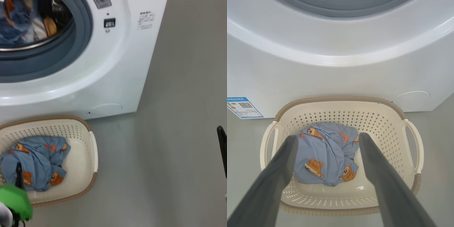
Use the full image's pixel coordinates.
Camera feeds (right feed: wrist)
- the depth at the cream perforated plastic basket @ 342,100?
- Approximately 0.359 metres
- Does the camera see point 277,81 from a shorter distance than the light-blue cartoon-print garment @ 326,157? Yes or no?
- Yes
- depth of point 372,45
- Approximately 0.267 metres
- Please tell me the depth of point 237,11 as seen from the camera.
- Approximately 0.191 metres
